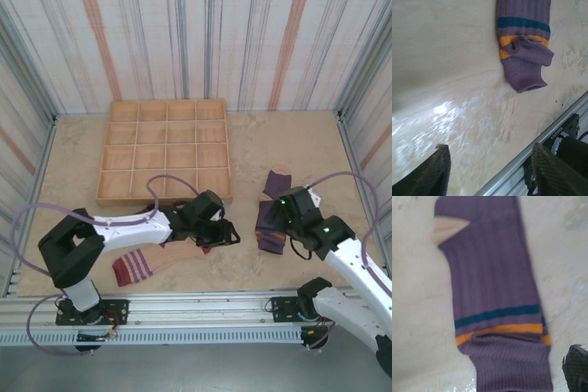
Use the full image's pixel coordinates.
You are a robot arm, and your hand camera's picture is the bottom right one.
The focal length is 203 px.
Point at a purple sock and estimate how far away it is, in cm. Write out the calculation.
Location: (492, 283)
Endpoints: (452, 288), (532, 270)
Size in pixels = √((532 − 452)² + (288 − 270)²) = 82 px
True size ≈ 9.1 cm
Distance = focal length × true size / size in pixels = 203 × 9.1 / 82 = 22.5 cm
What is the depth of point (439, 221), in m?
0.231
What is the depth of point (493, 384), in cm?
20.4
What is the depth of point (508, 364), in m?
0.208
